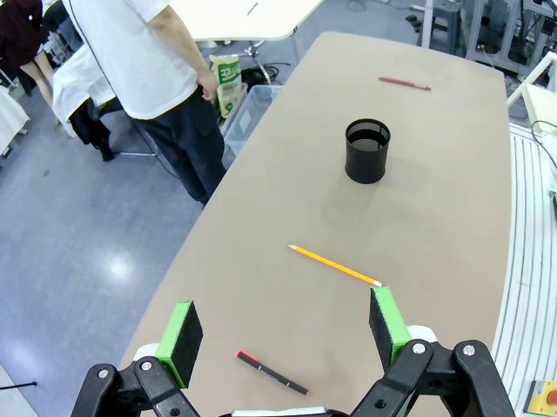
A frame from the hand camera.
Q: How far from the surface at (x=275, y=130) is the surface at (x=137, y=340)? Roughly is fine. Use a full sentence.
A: The direct distance between the surface at (x=137, y=340) and the surface at (x=275, y=130) works out to 54 centimetres.
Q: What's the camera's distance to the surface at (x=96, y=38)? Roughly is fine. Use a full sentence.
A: The picture puts the surface at (x=96, y=38) at a depth of 76 centimetres.
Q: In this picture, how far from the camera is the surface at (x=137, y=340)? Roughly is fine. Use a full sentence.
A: From the lens, the surface at (x=137, y=340) is about 52 centimetres away.
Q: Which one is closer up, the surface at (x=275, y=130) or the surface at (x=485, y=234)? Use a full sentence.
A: Comparing the surface at (x=275, y=130) and the surface at (x=485, y=234), the smaller distance from the camera belongs to the surface at (x=485, y=234).
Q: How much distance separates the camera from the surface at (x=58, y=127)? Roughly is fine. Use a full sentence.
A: The surface at (x=58, y=127) appears at a camera distance of 269 centimetres.
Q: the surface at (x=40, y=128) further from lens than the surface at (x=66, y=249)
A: yes
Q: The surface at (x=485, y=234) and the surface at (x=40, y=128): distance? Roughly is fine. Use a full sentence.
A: In the real scene, the surface at (x=485, y=234) and the surface at (x=40, y=128) are separated by 404 centimetres, point to point.
